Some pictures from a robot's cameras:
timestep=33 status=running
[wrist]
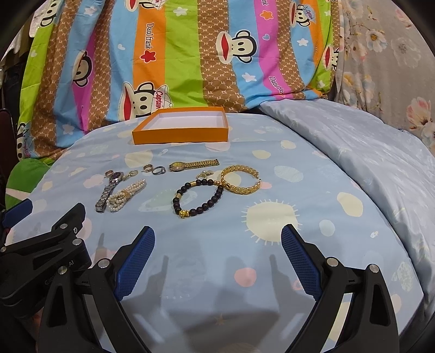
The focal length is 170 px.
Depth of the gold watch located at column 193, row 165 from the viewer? 26.5 centimetres
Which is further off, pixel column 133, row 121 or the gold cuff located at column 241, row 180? pixel column 133, row 121
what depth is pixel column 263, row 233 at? 16.7 centimetres
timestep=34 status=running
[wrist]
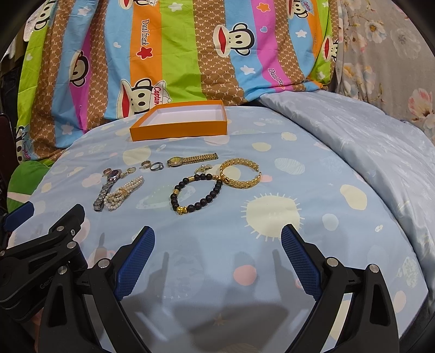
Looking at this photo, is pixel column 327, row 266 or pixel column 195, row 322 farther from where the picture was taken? pixel column 195, row 322
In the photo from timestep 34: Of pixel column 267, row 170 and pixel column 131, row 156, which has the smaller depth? pixel column 267, row 170
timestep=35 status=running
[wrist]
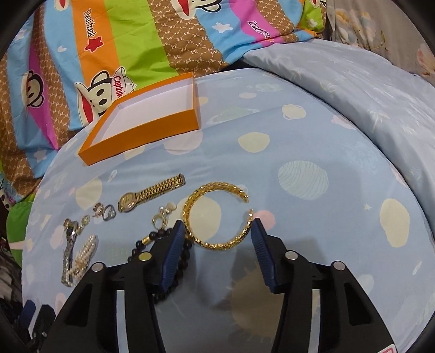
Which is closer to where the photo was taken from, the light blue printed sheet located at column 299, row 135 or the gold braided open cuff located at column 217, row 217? the gold braided open cuff
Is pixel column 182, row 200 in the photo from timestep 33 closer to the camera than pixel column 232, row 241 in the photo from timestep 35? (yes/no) no
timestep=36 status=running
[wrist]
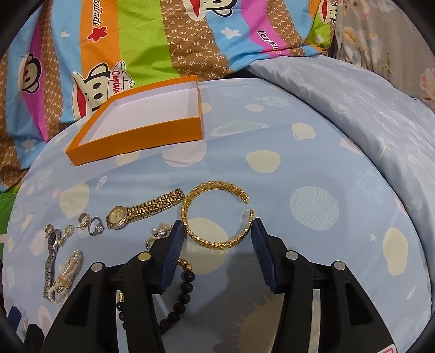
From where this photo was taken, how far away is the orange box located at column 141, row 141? 18.3 centimetres
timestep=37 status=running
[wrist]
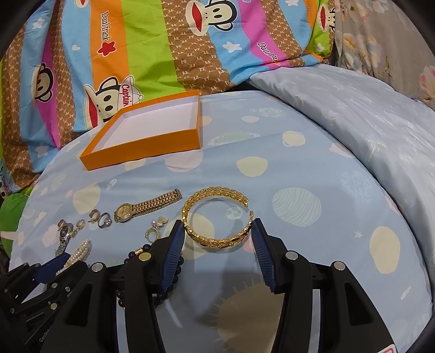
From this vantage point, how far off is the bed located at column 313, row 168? 17.7 centimetres
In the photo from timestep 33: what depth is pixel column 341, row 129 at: 38.7 centimetres
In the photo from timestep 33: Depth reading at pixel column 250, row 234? 16.7 centimetres
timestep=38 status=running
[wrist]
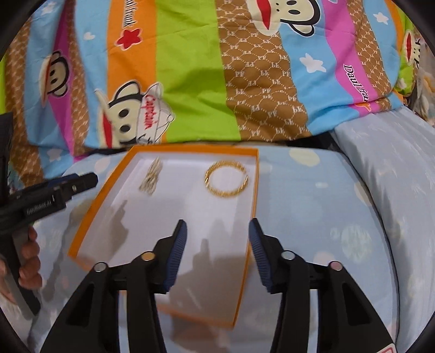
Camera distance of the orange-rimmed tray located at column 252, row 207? 19.0 centimetres
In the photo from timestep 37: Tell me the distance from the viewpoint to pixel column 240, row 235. 12.0 centimetres
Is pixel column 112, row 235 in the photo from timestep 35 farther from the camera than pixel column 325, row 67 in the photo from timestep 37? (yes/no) no
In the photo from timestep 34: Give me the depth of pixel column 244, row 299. 11.0 centimetres
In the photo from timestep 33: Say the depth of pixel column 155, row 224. 17.4 centimetres
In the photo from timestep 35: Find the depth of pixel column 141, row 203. 15.9 centimetres
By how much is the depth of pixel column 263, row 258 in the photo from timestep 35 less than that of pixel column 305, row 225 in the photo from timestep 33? 8.6 centimetres
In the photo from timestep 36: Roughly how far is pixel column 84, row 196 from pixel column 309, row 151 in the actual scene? 26.7 centimetres
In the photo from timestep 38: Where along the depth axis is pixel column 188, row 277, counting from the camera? 14.6 centimetres
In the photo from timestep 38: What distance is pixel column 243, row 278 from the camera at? 13.6 centimetres
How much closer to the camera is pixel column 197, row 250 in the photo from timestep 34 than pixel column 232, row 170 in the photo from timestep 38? 8.7 centimetres
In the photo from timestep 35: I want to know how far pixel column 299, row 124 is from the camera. 18.7 centimetres
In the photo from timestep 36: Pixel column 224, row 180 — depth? 15.4 centimetres
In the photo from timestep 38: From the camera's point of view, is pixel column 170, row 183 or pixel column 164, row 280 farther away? pixel column 170, row 183
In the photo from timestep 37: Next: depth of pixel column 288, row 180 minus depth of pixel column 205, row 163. -3.3 centimetres
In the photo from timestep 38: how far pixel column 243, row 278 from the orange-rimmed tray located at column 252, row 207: 8.2 centimetres
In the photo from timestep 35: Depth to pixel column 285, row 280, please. 6.3 centimetres
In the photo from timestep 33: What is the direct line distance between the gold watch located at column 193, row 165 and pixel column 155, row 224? 12.1 centimetres
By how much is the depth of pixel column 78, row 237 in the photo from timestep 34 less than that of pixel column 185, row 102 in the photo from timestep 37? 21.6 centimetres
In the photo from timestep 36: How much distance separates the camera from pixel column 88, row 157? 18.4 centimetres
